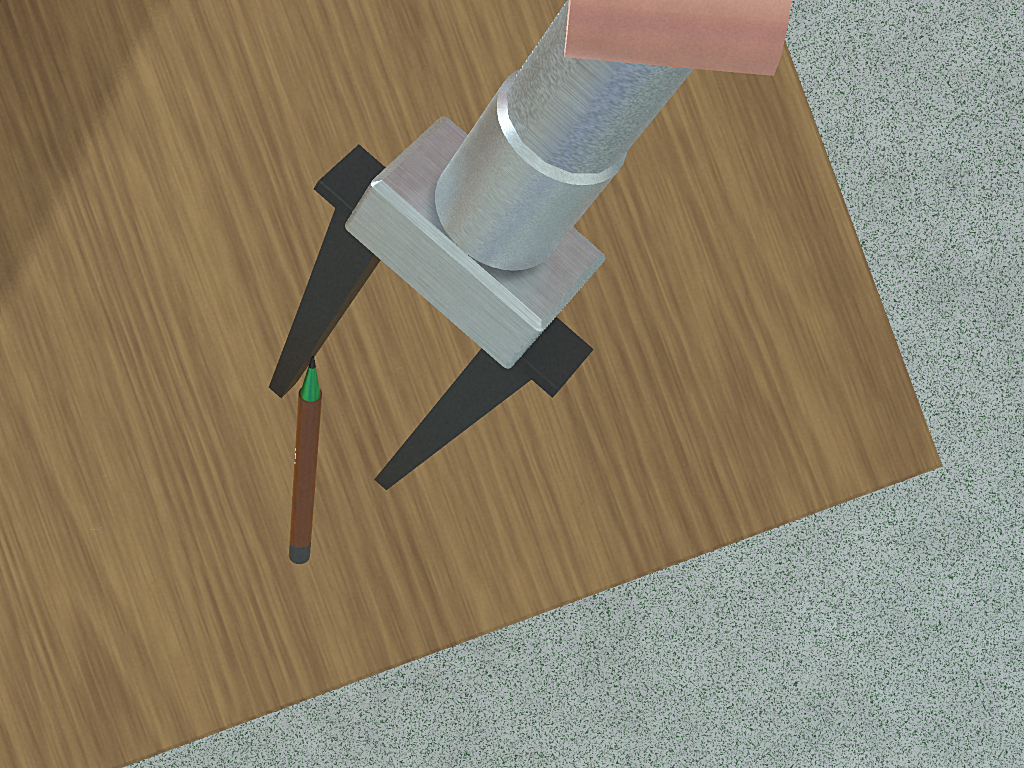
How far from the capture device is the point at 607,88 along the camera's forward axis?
50.8cm

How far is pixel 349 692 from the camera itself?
1693 millimetres

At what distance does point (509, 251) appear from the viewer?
0.57 meters

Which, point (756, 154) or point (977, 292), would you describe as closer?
point (756, 154)

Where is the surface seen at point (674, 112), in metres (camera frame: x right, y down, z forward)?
(0.077, -0.129, 0.863)

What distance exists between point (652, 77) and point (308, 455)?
0.29 metres

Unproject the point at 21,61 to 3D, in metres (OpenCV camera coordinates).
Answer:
(-0.232, -0.153, 0.863)

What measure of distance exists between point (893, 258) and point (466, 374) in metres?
1.13

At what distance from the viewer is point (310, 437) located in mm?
727

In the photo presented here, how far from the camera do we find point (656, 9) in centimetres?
47.3

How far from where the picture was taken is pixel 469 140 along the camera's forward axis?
0.56 m

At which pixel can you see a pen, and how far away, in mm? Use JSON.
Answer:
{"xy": [305, 466], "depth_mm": 741}

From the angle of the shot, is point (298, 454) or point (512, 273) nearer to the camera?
point (512, 273)

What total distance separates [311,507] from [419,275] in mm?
196

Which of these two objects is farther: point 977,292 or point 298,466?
point 977,292

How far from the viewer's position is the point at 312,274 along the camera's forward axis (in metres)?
0.65

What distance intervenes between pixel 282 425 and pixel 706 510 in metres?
0.20

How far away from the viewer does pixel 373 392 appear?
86.1cm
